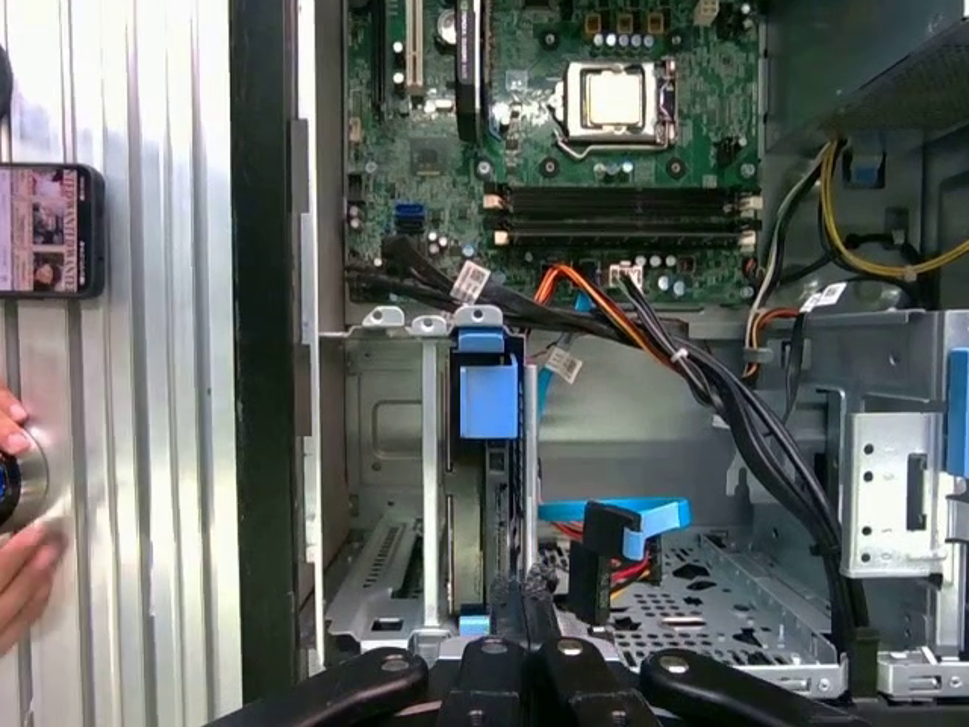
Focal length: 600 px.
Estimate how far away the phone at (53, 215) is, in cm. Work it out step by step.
True span ≈ 7.9 cm
Endpoints: (53, 164), (53, 297)
Span in the image = 297 − 164 = 133 px
Depth = focal length × true span / span in the image = 600 × 7.9 / 133 = 35.6 cm
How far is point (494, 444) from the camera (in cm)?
22.4
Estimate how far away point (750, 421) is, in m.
0.273
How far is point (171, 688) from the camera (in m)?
0.383
